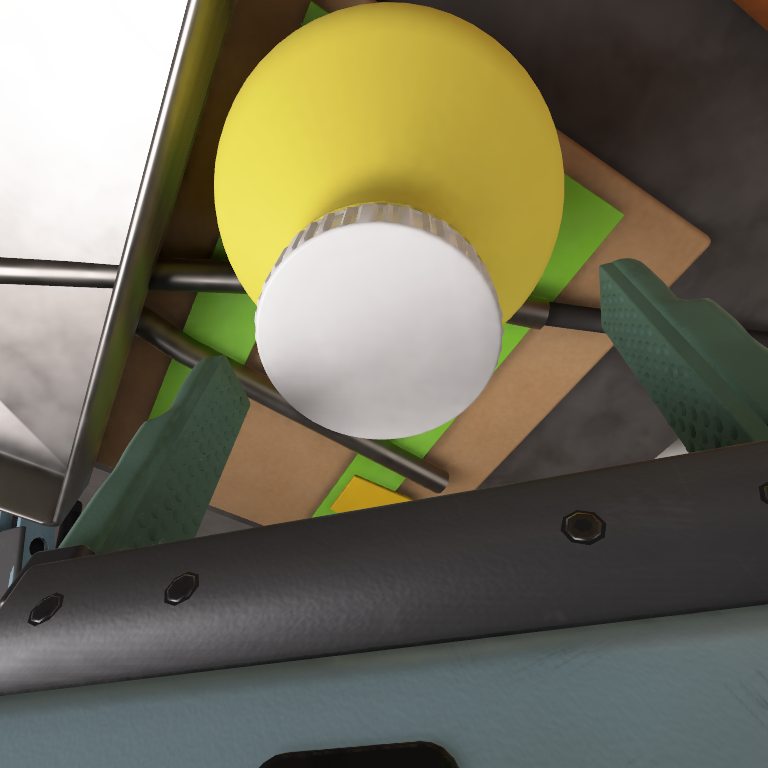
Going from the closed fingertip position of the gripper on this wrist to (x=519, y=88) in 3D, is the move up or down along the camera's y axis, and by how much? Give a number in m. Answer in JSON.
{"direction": "up", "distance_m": 0.098}

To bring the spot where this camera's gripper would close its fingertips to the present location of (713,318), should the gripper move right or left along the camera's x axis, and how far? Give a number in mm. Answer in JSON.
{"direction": "right", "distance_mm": 59}

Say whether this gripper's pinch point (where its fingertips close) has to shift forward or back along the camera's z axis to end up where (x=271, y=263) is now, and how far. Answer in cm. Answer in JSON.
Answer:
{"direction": "forward", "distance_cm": 4.3}

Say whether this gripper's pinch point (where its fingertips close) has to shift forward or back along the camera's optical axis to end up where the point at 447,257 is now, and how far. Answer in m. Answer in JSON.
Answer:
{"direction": "back", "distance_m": 0.031}

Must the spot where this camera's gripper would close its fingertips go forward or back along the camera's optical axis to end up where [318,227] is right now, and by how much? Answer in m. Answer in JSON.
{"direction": "back", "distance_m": 0.023}

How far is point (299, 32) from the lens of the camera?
192 millimetres

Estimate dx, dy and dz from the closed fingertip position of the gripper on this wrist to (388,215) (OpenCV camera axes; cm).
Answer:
(-0.6, -2.7, -3.1)

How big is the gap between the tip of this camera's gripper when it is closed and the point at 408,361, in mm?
16

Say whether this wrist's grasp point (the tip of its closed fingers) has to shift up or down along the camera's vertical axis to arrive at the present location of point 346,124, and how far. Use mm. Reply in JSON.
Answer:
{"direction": "up", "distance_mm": 74}

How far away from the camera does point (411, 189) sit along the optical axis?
0.16 meters

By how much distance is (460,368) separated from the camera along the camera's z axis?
5.45 inches

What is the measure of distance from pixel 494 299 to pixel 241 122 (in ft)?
0.44

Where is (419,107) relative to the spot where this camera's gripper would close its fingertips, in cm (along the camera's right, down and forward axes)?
(0.5, -8.0, 1.9)

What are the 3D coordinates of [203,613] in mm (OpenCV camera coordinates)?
(-22, 28, 62)

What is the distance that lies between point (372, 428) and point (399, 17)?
148 mm

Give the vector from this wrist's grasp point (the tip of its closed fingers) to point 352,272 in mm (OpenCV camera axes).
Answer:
(-15, -14, -28)

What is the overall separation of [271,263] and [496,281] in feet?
0.29

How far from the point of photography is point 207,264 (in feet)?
1.27

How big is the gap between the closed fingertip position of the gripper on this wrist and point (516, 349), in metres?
0.32

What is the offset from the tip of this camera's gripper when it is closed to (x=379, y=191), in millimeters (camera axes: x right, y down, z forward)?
(-9, -45, 1)
